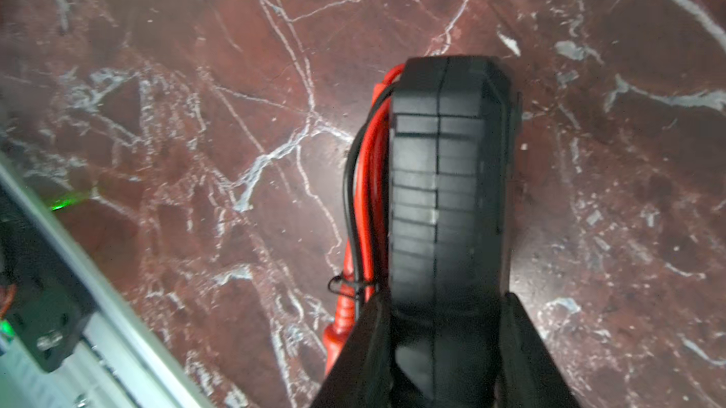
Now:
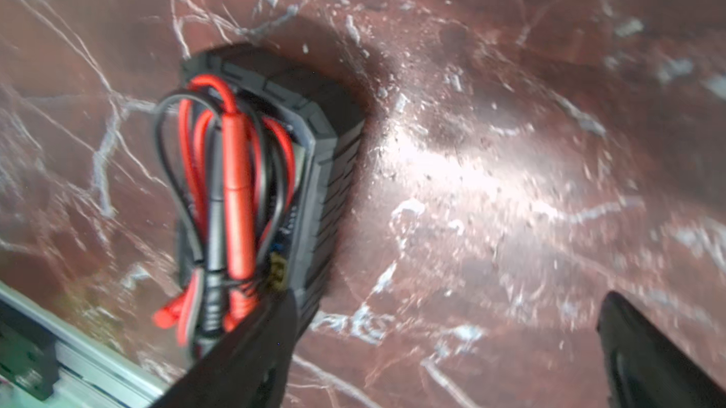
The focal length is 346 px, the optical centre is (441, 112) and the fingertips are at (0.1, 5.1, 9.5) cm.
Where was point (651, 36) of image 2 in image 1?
out of view
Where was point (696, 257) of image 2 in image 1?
out of view
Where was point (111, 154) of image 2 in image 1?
[279, 161]
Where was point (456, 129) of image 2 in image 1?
[635, 255]
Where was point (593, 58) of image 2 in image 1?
out of view
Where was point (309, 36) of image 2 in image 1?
[532, 139]
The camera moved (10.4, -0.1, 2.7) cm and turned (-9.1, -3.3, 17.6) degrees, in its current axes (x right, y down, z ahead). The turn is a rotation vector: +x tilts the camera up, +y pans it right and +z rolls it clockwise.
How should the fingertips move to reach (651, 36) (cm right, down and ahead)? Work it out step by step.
Same point in image 1: out of view, so can't triangulate
Depth by eye ≈ 10.6 cm
Right of the camera = (x − centre x) × depth ÷ focal length = (651 − 441) × 10.6 ÷ 346 = 6.4 cm
Down from the camera = (y − centre y) × depth ÷ focal length = (36 − 112) × 10.6 ÷ 346 = -2.3 cm
From the fingertips = (right, down, depth) − fingertips = (6.4, -2.3, 10.6) − (0.1, 5.1, 9.5) = (6.3, -7.4, 1.1) cm
Between the fingers? no
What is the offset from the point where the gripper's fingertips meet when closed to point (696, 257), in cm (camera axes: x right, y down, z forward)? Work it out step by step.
Same point in image 1: out of view, so can't triangulate
Depth by eye ≈ 12.2 cm
Right of the camera ≈ 9.0 cm
Down from the camera ≈ 4.8 cm
From the fingertips = (right, down, depth) − fingertips = (9.0, 4.8, 12.2) − (0.1, 5.1, 9.5) = (8.9, -0.3, 2.7) cm
Between the fingers? no
